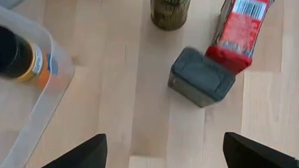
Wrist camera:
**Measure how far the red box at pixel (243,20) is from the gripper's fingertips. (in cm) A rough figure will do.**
about 18 centimetres

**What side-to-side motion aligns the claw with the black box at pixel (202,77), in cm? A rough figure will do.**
right by 5 centimetres

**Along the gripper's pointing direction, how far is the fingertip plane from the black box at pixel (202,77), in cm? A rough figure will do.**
about 11 centimetres

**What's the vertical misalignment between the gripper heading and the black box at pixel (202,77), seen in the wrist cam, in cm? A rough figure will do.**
up by 1 centimetre

